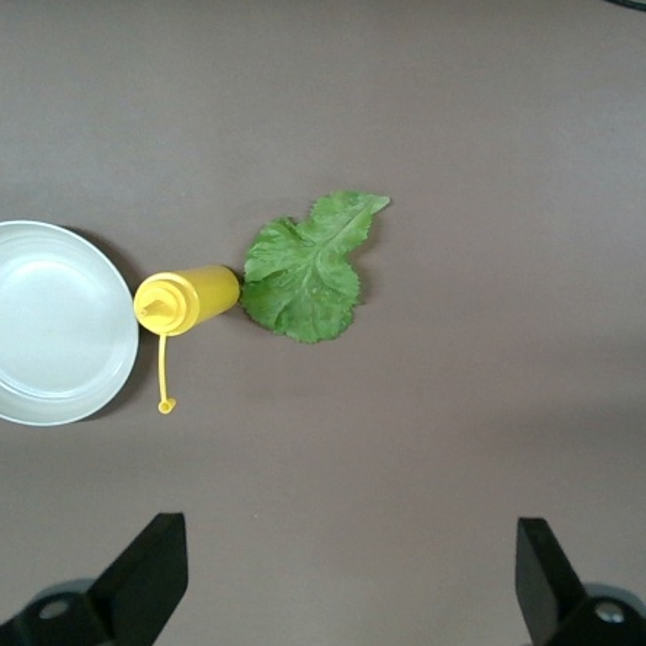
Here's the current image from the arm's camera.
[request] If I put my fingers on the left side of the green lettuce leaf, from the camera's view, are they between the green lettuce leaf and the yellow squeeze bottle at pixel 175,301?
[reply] Yes.
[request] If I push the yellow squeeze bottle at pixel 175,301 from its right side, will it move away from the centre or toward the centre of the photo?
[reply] Away from the centre.
